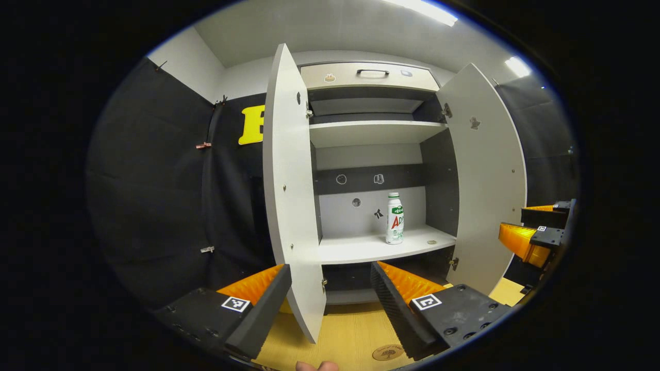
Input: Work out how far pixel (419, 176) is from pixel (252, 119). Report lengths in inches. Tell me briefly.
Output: About 41.3 in apart.
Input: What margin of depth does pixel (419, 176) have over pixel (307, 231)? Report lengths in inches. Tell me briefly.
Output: Approximately 14.3 in.
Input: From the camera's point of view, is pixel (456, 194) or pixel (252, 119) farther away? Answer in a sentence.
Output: It's pixel (252, 119).
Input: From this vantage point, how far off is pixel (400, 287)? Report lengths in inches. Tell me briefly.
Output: Depth: 3.6 in.
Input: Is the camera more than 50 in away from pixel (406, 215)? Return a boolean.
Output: false
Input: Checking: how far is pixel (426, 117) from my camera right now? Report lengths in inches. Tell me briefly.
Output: Approximately 21.6 in.
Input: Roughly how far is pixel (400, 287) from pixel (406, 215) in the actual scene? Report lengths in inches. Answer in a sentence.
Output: The distance is about 26.4 in.
